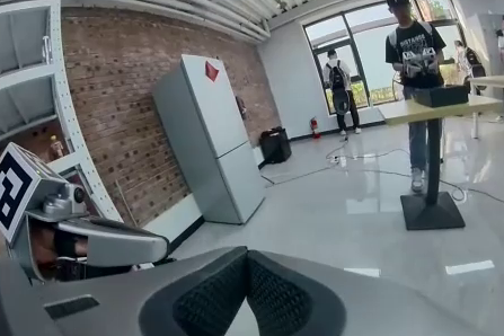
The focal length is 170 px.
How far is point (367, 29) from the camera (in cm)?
247.9
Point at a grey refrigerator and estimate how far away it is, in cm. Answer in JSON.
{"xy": [208, 150], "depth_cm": 132.1}
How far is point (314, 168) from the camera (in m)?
2.011
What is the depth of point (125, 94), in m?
1.298
